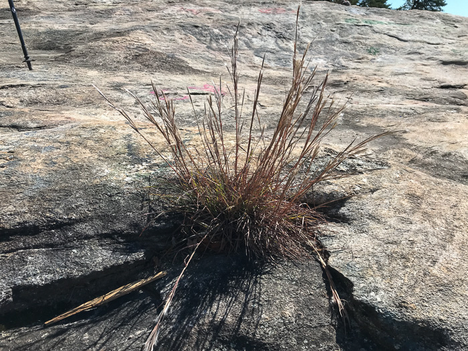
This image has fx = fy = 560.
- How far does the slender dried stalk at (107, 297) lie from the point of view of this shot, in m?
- Roughly 1.370m.
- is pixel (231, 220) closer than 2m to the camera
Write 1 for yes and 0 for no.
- 1
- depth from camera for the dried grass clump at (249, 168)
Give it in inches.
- The depth is 62.3in.
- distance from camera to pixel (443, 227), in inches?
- Depth: 58.0in.
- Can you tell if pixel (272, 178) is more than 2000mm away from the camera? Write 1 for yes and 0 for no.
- 0
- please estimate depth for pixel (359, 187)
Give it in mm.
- I'd say 1627mm.
